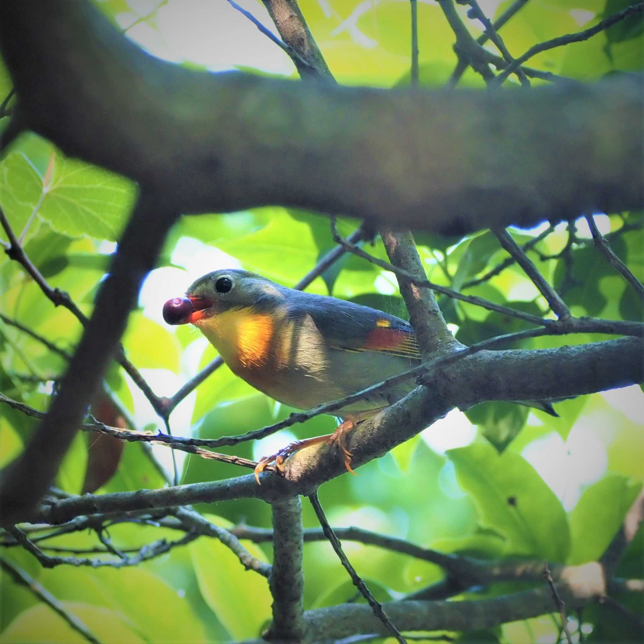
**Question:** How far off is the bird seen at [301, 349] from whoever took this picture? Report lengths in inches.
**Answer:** 14.1

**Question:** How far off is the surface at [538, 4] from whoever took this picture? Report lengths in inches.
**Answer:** 13.3

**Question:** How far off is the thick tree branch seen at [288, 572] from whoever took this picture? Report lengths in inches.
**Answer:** 14.0

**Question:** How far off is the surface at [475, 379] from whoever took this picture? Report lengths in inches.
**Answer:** 10.7

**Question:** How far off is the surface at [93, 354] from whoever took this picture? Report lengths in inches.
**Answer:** 9.3

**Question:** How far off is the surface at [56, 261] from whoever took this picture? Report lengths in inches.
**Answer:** 15.1

